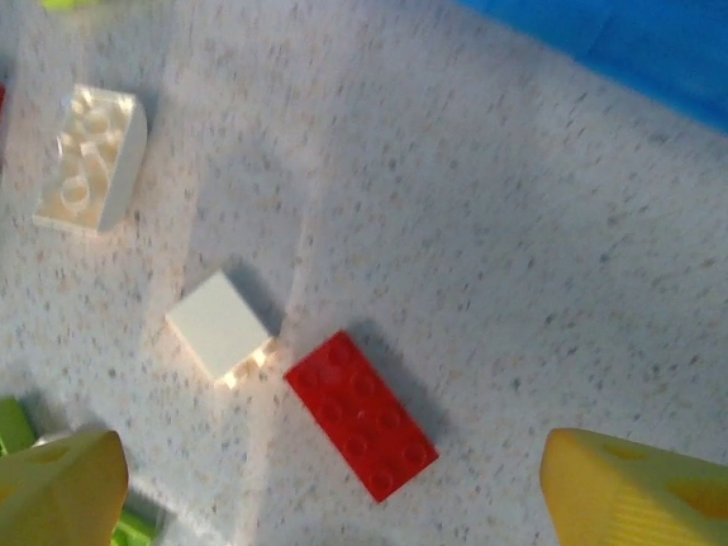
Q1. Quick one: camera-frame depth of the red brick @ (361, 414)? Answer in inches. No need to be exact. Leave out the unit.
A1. 8

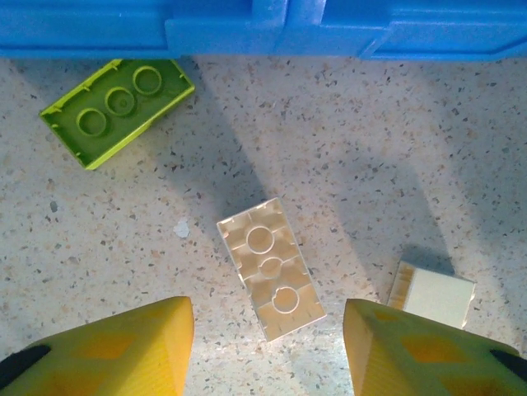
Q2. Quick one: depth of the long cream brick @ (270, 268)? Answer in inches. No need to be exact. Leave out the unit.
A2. 6

